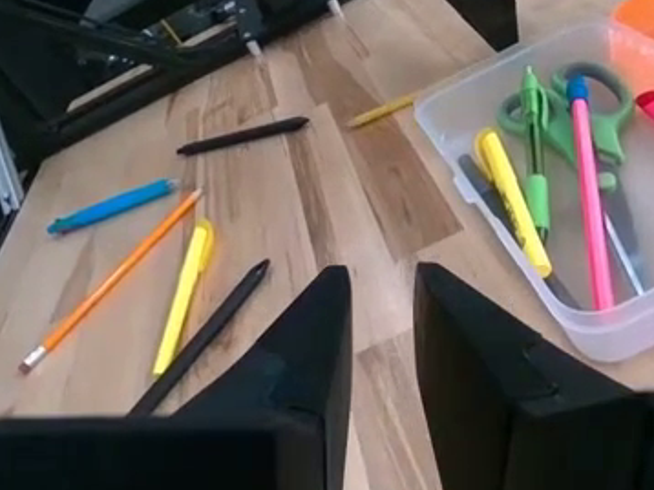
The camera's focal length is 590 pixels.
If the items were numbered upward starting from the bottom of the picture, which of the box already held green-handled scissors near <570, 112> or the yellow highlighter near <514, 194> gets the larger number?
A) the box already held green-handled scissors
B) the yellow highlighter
A) the box already held green-handled scissors
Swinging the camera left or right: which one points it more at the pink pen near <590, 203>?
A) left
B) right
B) right
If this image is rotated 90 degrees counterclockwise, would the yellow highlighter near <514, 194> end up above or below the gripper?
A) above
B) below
A) above
